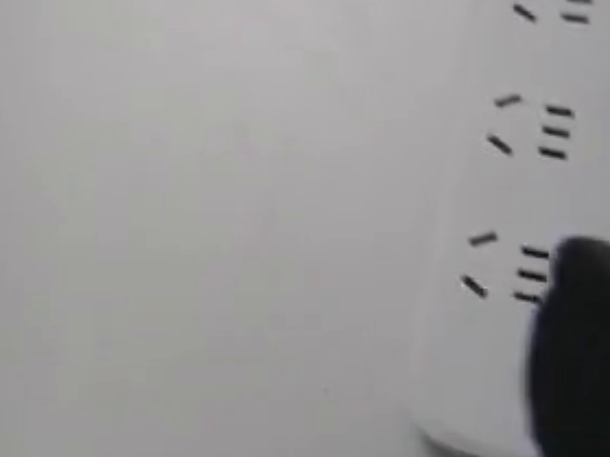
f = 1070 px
Q: Depth of the spot at pixel (442, 394) from the viewer? (Unit: m)
A: Relative to the camera, the spot at pixel (442, 394) sits at a depth of 0.297 m.
Q: What's the as-the-crow-flies distance from the spot at pixel (259, 116) to the spot at pixel (468, 108)? (Unit: m)
A: distance from the spot at pixel (259, 116) to the spot at pixel (468, 108) is roughly 0.080 m
Q: Distance to the spot at pixel (259, 116) exceeds distance to the spot at pixel (508, 95) by how much? (Unit: m)
A: From the viewpoint, the spot at pixel (259, 116) is farther than the spot at pixel (508, 95) by approximately 0.049 m.
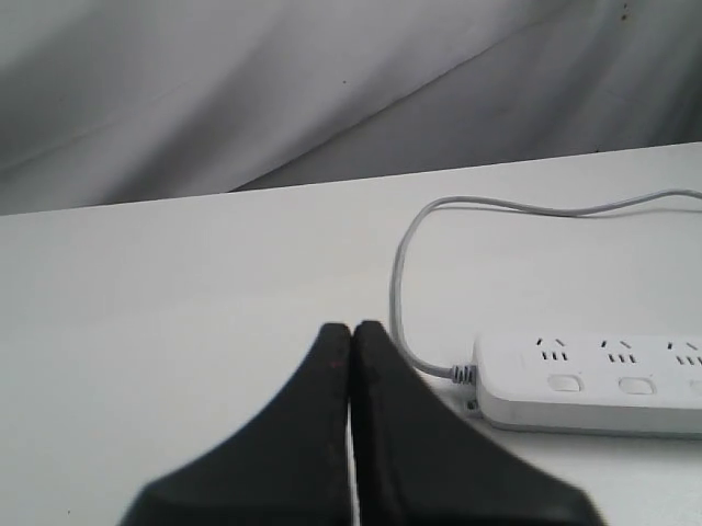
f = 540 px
Q: Depth of the power strip located at (598, 381) from the viewer? (Unit: m)
A: Relative to the camera, the power strip located at (598, 381) sits at a depth of 0.330 m.
Q: What's the as-the-crow-flies distance from the spot at pixel (474, 404) to the power strip located at (598, 381)? (Unit: m)
A: distance from the spot at pixel (474, 404) to the power strip located at (598, 381) is roughly 0.075 m
Q: Distance to the spot at pixel (603, 91) exceeds distance to the spot at pixel (221, 415) by how much? (Unit: m)
A: From the viewpoint, the spot at pixel (603, 91) is farther than the spot at pixel (221, 415) by approximately 0.713 m.
